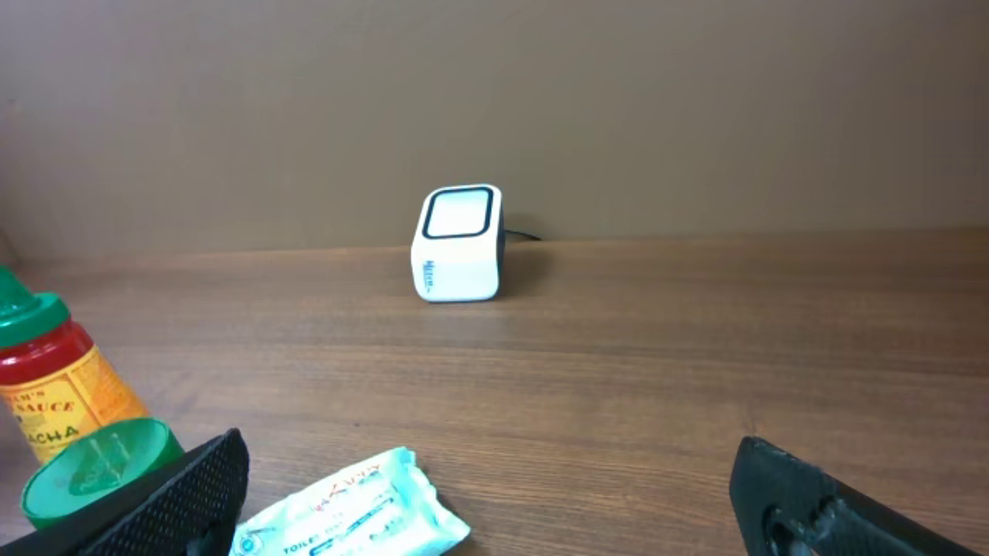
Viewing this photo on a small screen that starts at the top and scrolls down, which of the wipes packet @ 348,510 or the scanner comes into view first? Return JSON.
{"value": "the scanner"}
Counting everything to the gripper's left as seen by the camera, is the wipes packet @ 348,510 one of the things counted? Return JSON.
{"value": "yes"}
